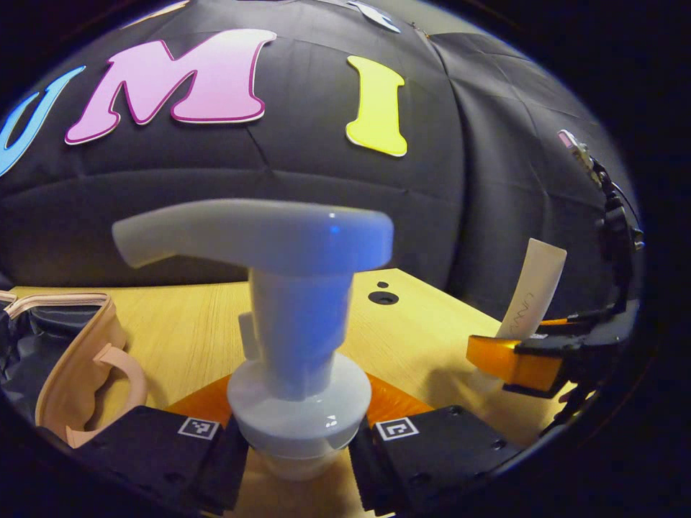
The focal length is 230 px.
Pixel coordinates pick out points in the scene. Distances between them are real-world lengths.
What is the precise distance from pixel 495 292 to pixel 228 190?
28.65 inches

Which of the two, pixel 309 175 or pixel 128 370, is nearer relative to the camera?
pixel 128 370

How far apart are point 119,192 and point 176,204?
0.379ft

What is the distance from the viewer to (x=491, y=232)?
1.891 feet

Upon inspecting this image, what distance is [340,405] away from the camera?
0.07 metres

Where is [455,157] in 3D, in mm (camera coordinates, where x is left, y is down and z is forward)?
(-324, -317, 545)

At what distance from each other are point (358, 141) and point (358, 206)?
5.81 inches

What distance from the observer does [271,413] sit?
0.06 metres

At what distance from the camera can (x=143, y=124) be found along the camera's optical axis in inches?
7.63

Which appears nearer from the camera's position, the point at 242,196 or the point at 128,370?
the point at 128,370

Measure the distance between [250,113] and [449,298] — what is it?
0.53 meters

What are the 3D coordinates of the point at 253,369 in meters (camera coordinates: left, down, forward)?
(0.038, 0.055, 0.085)

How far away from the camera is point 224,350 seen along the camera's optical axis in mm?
229

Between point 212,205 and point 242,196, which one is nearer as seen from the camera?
point 212,205

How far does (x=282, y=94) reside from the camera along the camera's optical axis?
29.1 cm

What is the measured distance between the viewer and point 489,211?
56.9 cm

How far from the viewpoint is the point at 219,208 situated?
42mm

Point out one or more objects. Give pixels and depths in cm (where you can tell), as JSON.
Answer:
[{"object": "wooden table", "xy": [186, 331], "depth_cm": 24.6}, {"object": "pink suitcase", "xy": [56, 352]}, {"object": "white pump bottle", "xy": [297, 302], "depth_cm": 5.3}]
